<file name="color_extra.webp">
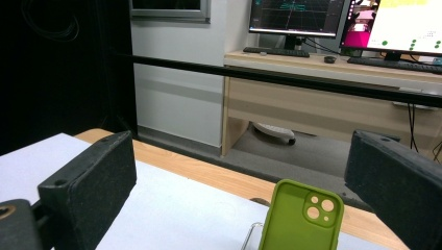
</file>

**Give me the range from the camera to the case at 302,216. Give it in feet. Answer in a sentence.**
The depth at the case at 302,216 is 0.8 ft.

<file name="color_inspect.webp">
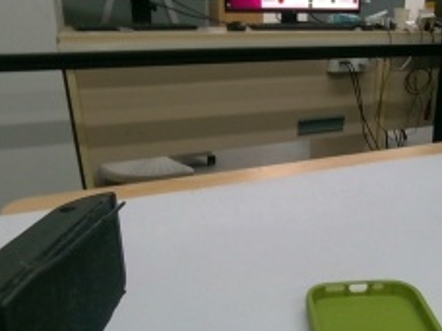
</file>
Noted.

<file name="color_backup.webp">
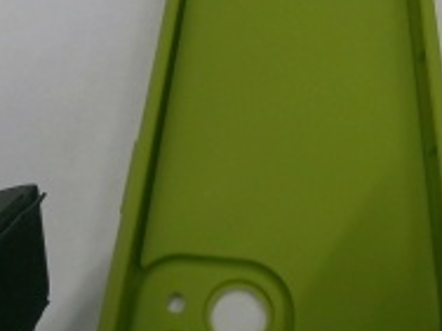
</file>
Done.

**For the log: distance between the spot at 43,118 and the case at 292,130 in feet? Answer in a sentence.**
The spot at 43,118 and the case at 292,130 are 0.2 ft apart.

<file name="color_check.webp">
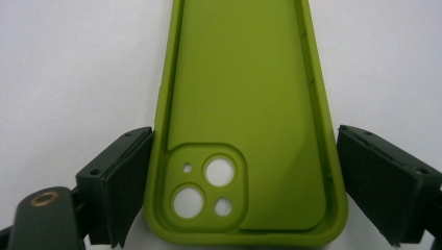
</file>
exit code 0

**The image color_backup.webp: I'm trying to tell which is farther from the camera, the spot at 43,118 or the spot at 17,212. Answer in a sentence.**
Comparing the spot at 17,212 and the spot at 43,118, the more distant object is the spot at 43,118.

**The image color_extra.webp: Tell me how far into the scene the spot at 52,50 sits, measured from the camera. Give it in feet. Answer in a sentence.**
The camera sees the spot at 52,50 at a depth of 4.2 ft.

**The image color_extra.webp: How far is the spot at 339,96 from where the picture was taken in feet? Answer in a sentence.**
Judging by eye, the spot at 339,96 is 4.0 ft from the camera.

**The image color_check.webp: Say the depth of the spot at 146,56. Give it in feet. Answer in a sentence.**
The spot at 146,56 appears at a camera distance of 0.4 ft.

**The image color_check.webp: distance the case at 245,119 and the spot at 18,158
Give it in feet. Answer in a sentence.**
Measured point to point, the case at 245,119 and the spot at 18,158 are 0.3 ft apart.

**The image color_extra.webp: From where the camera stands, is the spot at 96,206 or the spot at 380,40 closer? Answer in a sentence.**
Between the spot at 96,206 and the spot at 380,40, the lens is nearest to the spot at 96,206.

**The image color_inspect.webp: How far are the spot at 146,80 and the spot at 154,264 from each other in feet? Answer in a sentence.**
The Euclidean distance from the spot at 146,80 to the spot at 154,264 measures 3.8 ft.

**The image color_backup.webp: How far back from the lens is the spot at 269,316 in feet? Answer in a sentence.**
The distance between the lens and the spot at 269,316 is 0.4 ft.

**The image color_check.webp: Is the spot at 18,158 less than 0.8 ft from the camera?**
Yes

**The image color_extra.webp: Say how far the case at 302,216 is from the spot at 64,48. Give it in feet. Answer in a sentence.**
The direct distance between the case at 302,216 and the spot at 64,48 works out to 5.1 ft.

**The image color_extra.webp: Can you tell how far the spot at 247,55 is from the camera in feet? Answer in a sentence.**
The camera sees the spot at 247,55 at a depth of 4.5 ft.

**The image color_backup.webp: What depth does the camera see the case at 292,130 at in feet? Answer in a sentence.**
The case at 292,130 is at a depth of 0.4 ft.

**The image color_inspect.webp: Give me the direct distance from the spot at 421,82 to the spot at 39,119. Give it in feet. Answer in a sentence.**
The spot at 421,82 and the spot at 39,119 sit about 4.8 ft from each other.

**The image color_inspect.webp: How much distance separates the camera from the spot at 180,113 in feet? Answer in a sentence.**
The distance from the camera to the spot at 180,113 is 4.9 ft.

